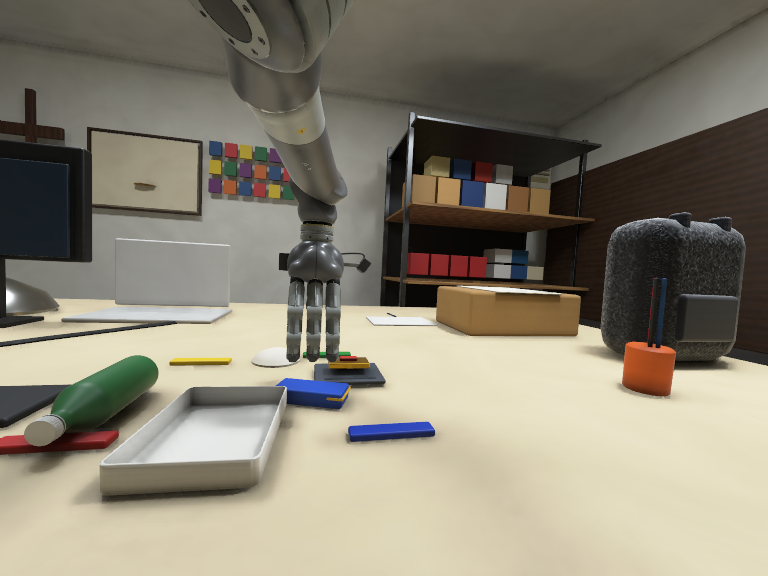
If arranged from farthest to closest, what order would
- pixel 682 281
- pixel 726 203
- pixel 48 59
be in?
pixel 48 59 → pixel 726 203 → pixel 682 281

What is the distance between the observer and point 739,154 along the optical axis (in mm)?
1831

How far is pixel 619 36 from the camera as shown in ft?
7.997

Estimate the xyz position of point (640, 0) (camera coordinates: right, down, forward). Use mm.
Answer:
(1691, -1895, 2117)

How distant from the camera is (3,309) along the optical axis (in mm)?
1129

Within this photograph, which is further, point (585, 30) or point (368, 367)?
point (585, 30)

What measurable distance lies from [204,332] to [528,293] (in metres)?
1.232

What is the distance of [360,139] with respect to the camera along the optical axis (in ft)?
11.518

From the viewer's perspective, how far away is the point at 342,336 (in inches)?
45.70

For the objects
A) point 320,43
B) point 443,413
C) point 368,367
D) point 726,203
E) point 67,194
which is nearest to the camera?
point 320,43

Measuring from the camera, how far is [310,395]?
565 millimetres

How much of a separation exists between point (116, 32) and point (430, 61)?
8.651ft

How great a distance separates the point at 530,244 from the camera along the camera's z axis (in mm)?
4037

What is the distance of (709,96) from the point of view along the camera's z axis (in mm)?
2423

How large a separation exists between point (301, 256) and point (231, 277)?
312.3 cm

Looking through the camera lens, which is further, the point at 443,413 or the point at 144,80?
the point at 144,80

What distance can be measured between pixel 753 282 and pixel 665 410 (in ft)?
6.122

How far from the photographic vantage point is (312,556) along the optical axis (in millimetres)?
276

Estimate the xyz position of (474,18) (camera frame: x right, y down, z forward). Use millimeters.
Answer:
(658, -1958, 2334)

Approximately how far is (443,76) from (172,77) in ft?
8.543

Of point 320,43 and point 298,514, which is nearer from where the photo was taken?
point 320,43

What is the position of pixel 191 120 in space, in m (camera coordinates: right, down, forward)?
(-1.891, -1.646, 3.156)

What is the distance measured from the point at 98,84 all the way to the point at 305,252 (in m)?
3.943
